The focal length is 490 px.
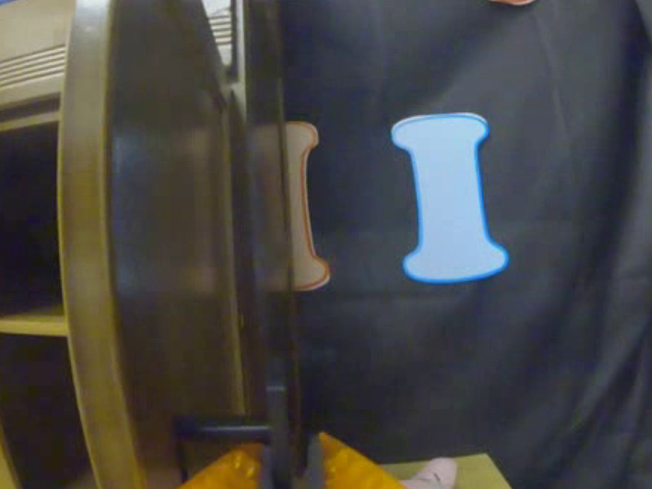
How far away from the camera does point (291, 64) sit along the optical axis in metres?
0.763

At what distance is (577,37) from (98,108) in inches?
37.09

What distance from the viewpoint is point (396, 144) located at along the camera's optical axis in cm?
75.7

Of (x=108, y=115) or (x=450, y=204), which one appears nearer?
(x=108, y=115)

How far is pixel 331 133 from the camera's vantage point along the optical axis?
761mm

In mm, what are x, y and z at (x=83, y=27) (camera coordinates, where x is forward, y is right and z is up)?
(98, -61, 64)

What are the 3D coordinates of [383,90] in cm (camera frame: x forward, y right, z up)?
(76.4, 10.1, 29.5)

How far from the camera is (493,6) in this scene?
76.2cm

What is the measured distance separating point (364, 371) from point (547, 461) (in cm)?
44.1

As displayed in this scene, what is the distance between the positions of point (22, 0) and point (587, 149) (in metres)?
0.876

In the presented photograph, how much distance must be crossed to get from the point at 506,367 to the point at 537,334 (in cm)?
8.2

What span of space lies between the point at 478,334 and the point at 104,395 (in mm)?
730

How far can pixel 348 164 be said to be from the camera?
0.758 m

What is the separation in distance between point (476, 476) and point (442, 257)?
1.385 feet

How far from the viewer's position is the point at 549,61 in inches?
29.47

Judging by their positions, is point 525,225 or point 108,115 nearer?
point 108,115

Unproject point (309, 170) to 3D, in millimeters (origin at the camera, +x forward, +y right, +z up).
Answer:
(757, -25, 136)

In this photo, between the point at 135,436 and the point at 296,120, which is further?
the point at 296,120

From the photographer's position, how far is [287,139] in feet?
2.470

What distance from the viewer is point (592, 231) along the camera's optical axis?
0.736 m

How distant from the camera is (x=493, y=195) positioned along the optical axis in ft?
2.448
